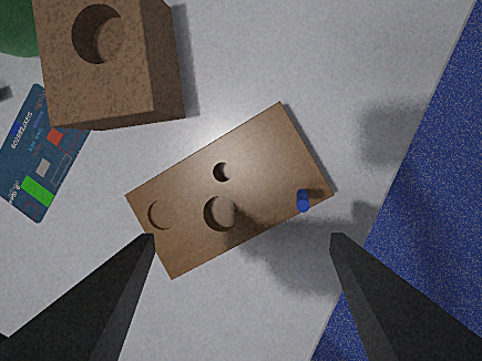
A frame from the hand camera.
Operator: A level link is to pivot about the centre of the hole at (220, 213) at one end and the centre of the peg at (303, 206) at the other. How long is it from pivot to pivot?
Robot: 5 cm
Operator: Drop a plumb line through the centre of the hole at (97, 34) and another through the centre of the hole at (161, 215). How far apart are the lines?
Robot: 10 cm
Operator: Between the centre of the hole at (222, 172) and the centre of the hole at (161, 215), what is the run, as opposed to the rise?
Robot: 5 cm
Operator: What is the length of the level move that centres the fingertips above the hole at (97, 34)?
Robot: 12 cm
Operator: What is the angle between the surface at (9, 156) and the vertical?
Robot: 90°
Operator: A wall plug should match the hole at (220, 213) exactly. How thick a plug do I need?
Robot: 2 cm
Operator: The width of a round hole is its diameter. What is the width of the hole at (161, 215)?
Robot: 2 cm
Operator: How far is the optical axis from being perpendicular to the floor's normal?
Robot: 79°
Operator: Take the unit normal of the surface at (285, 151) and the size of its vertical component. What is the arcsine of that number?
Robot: 90°
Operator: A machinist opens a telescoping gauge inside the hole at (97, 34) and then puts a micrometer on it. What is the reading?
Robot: 3 cm
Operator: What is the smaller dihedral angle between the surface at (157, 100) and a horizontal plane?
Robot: 89°
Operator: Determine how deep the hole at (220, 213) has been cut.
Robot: 1 cm
